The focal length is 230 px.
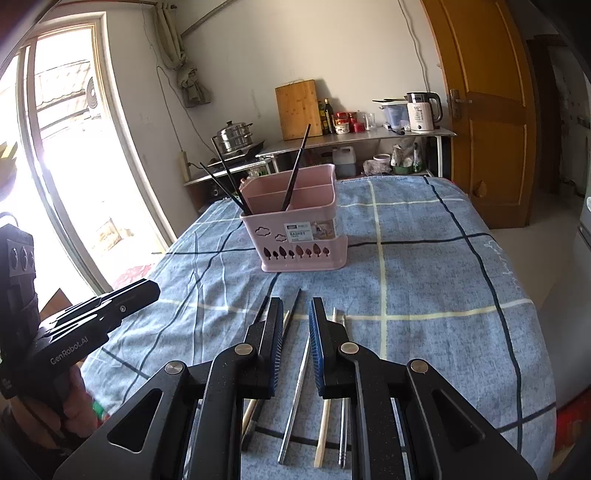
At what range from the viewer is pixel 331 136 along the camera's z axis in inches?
53.92

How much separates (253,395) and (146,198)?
1.65 m

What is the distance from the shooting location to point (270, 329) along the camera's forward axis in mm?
93

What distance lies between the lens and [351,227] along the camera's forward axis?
0.43 metres

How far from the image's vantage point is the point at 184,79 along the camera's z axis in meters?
1.29

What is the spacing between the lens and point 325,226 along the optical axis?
0.32 meters

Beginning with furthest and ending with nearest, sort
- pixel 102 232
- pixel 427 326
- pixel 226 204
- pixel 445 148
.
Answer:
1. pixel 102 232
2. pixel 445 148
3. pixel 226 204
4. pixel 427 326

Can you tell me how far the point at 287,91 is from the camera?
1382mm

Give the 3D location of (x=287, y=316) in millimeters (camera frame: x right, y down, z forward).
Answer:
(-9, 91, 296)

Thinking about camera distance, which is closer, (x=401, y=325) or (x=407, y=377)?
(x=407, y=377)

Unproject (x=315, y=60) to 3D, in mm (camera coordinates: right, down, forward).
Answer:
(152, -1346, 1218)

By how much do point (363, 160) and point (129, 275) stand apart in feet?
8.59

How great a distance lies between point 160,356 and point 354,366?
1.090ft

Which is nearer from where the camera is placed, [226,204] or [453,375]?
[453,375]

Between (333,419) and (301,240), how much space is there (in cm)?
24.6

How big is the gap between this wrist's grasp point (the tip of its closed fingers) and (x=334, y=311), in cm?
16.7

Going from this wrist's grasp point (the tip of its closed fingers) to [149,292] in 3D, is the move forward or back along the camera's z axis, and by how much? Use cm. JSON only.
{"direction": "forward", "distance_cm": 2.7}

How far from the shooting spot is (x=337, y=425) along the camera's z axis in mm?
164

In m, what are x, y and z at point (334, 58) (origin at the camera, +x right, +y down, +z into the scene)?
(0.286, -1.339, 1.176)

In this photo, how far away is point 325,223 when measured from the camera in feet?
1.02

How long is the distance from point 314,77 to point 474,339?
5.736 feet

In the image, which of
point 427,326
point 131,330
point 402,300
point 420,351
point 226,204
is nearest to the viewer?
point 420,351

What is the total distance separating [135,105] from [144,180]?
558mm

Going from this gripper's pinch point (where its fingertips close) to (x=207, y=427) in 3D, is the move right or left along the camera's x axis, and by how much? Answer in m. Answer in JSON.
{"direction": "left", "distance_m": 0.024}

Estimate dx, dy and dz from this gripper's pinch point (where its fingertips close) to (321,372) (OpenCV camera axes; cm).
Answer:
(0.9, 0.7, -5.7)

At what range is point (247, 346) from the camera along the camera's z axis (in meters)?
0.08
